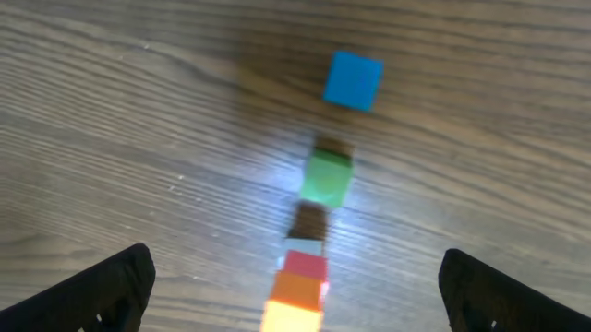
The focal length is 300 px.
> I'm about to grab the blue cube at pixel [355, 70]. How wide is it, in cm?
3 cm
